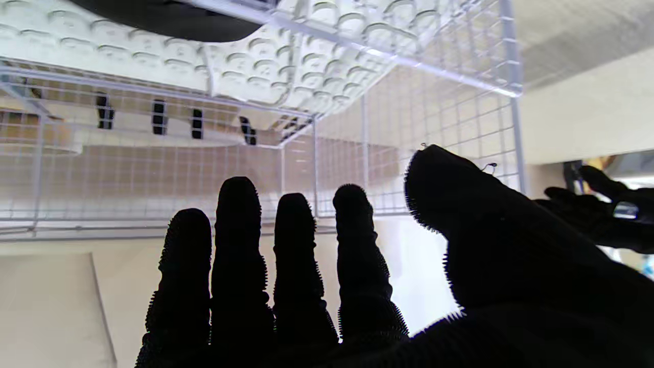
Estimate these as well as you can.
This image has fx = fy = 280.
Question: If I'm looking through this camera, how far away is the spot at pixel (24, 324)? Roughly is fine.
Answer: about 35 cm

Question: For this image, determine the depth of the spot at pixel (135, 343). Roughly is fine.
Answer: about 37 cm

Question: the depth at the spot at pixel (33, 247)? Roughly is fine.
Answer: about 37 cm

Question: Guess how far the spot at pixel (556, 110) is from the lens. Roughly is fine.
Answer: about 42 cm

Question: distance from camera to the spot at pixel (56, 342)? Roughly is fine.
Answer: about 35 cm

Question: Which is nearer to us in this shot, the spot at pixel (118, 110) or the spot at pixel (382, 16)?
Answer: the spot at pixel (382, 16)

